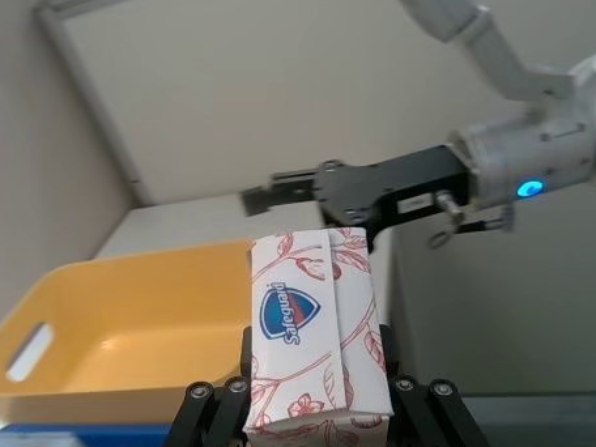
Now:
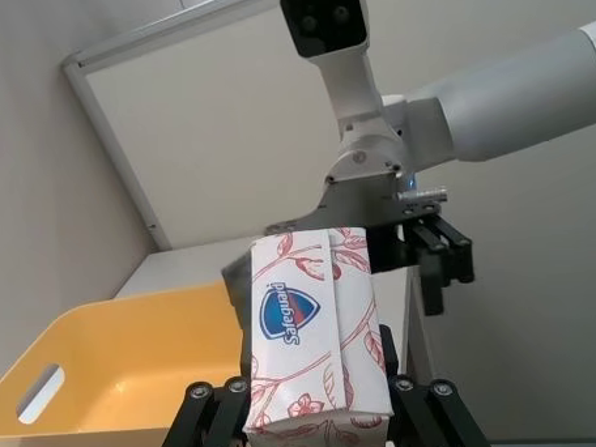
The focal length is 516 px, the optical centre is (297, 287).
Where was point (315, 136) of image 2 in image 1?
[302, 92]
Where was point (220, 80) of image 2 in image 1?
[204, 31]
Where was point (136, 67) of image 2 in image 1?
[116, 14]
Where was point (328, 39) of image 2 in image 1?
moved
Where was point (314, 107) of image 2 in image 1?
[301, 62]
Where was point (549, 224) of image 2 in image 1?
hidden
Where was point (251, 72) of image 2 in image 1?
[237, 23]
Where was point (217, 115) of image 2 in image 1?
[201, 68]
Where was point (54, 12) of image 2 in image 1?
out of view
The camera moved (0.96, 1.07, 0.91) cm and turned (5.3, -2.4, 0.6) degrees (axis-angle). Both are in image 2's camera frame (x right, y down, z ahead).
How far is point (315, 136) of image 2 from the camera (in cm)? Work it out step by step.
Same point in image 1: (302, 92)
Lens distortion: small
Without the rotation = (302, 92) rotated by (-5.3, 2.4, -0.6) degrees = (321, 145)
Parallax in y = 145 - 136 = 9 px, too small to triangulate
Estimated depth ≈ 85.6 cm
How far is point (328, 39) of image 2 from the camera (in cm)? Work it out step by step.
Same point in image 1: it moved, so can't triangulate
Estimated depth ≈ 27.4 cm
